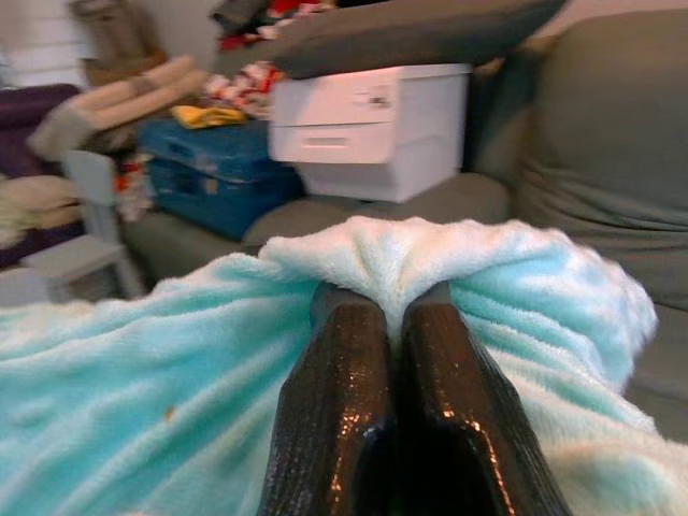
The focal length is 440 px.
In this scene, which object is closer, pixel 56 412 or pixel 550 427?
pixel 550 427

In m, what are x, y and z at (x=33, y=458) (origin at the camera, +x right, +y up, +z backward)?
(-0.071, -0.047, -0.100)

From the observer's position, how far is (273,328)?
110 mm

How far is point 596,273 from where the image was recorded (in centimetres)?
12.6

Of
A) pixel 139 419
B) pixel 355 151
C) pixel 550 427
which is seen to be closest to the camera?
pixel 550 427

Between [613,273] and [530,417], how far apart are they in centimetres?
7.7

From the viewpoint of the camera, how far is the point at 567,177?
3.283ft

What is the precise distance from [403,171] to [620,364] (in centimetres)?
89.7

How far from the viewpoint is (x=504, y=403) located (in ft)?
0.201

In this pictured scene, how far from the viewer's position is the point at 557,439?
0.076m

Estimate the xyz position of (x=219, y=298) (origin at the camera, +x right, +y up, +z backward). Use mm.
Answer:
(-34, -12, -118)

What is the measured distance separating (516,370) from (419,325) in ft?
0.116

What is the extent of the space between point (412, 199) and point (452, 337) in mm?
986

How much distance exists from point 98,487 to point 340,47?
1.021 m

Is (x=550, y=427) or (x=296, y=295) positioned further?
(x=296, y=295)

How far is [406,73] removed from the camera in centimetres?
90.0

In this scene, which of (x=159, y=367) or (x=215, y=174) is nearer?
(x=159, y=367)

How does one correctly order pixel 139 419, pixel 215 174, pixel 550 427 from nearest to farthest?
pixel 550 427
pixel 139 419
pixel 215 174

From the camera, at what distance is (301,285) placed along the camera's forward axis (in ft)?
0.360

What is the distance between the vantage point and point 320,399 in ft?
0.199

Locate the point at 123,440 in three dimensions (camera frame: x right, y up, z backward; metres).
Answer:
(-0.051, -0.042, -0.100)

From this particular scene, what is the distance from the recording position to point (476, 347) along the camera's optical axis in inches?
2.76

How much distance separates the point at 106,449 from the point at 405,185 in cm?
96.0
